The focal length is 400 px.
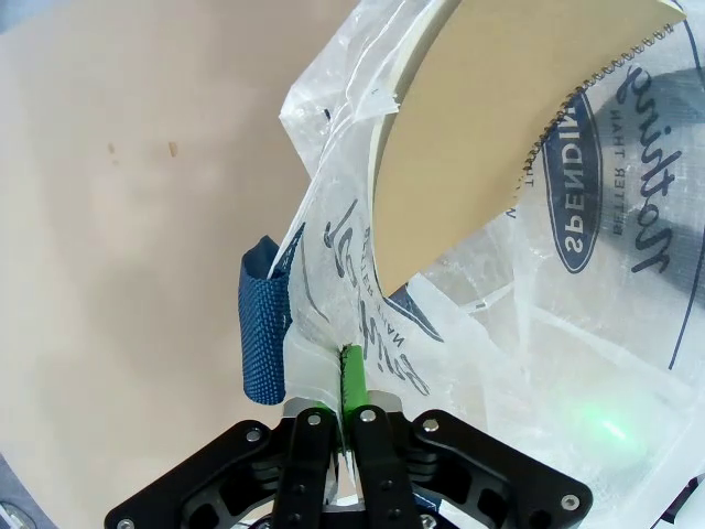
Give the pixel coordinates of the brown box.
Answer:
(496,142)

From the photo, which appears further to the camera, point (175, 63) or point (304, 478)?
point (175, 63)

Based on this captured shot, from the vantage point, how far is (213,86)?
0.954ft

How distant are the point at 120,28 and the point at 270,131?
0.586 feet

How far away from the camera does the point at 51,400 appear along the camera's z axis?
311 mm

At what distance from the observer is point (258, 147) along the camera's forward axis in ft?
1.025

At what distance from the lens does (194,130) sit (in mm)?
296

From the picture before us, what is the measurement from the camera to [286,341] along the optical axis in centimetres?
12.9

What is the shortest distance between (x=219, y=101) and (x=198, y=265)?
0.140 meters

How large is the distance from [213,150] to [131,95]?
93mm

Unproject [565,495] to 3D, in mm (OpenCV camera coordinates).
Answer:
(48, 49, 75)

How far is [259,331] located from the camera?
12.9cm

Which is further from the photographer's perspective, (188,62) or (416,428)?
(188,62)

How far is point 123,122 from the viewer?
0.279 metres

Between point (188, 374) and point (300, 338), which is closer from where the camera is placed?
point (300, 338)

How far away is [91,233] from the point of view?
293mm

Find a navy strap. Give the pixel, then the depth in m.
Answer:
[264, 344], 0.131 m

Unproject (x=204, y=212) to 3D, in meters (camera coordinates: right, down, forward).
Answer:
(-0.132, -0.062, 0.314)

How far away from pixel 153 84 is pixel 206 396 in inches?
11.31
